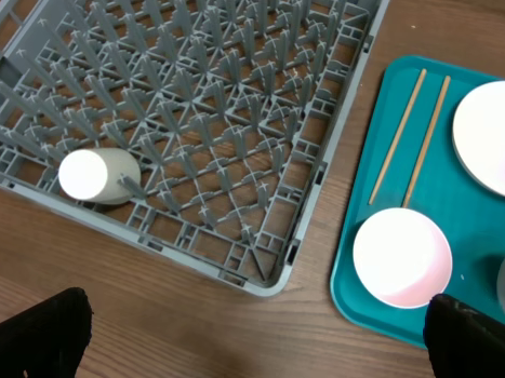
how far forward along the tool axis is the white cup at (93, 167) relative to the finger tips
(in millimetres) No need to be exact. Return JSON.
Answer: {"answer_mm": 289}
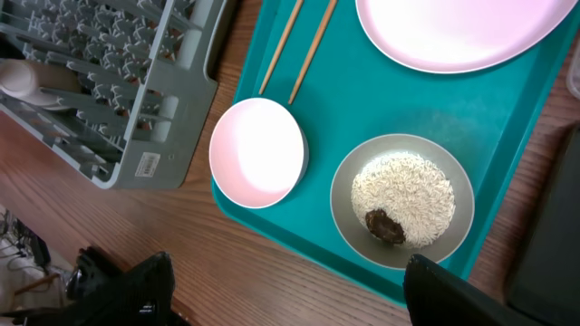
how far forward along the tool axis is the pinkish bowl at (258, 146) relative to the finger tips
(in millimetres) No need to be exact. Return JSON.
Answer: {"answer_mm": 263}
